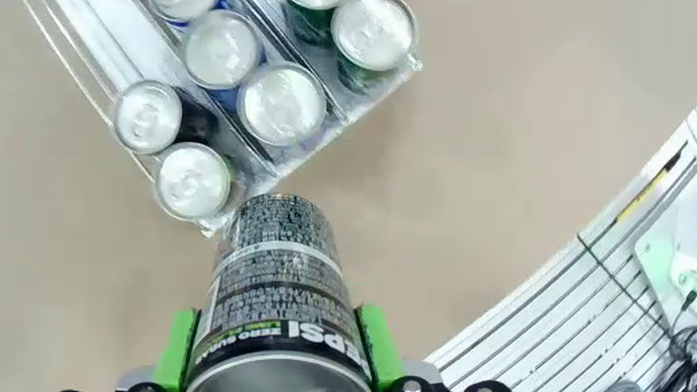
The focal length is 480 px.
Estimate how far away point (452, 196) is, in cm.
41.9
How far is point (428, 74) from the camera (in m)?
0.42
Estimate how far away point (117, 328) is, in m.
0.46
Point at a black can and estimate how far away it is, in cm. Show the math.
Position in the image: (158, 117)
Edge pixels: (165, 84), (165, 147)
Size in the image = 147 - 84 = 63 px
Physical size: about 4.3 cm
Distance from the camera = focal length * physical size / size in the image = 480 * 4.3 / 63 = 32.8 cm
